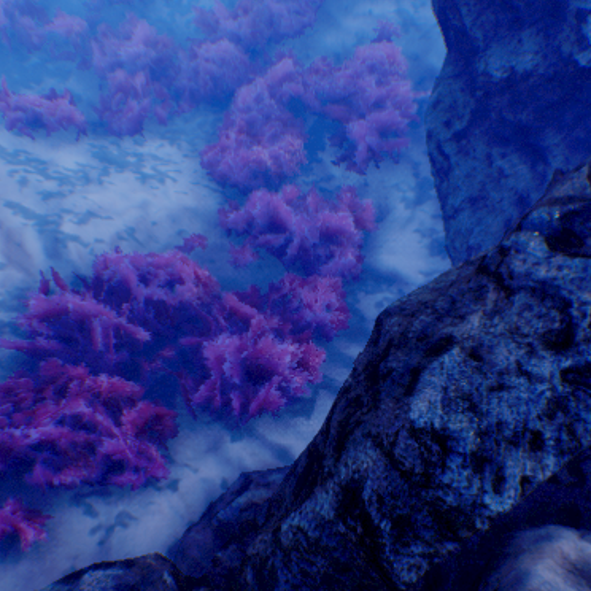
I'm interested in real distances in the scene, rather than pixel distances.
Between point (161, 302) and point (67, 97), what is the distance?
184 inches

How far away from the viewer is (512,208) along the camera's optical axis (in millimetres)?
5673

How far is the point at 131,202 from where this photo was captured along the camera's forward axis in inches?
298

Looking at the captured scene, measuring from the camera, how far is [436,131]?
6177 mm

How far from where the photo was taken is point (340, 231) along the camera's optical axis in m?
7.32

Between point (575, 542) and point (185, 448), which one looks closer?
point (575, 542)

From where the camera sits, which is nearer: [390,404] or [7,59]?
[390,404]

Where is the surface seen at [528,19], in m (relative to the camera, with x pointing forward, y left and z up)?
(5.04, -2.15, 2.46)

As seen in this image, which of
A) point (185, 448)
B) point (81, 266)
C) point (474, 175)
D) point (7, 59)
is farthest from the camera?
point (7, 59)

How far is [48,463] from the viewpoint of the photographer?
4171 millimetres

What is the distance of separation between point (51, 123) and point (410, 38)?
6.01 metres

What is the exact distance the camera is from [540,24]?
16.4 feet

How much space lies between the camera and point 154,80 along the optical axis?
10163 mm

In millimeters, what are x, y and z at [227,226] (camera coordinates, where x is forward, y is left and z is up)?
(7345, 916, 890)

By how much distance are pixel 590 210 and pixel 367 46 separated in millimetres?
7869

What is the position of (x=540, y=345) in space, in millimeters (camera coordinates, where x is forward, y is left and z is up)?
(2032, -1007, -215)

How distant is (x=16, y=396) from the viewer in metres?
4.66

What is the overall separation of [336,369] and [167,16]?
870 cm

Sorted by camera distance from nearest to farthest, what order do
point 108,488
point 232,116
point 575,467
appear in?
point 575,467, point 108,488, point 232,116

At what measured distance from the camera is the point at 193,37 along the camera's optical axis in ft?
35.7

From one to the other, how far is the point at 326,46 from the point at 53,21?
4901 mm

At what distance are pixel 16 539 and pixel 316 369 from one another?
10.3 feet

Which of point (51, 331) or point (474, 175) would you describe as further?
point (474, 175)
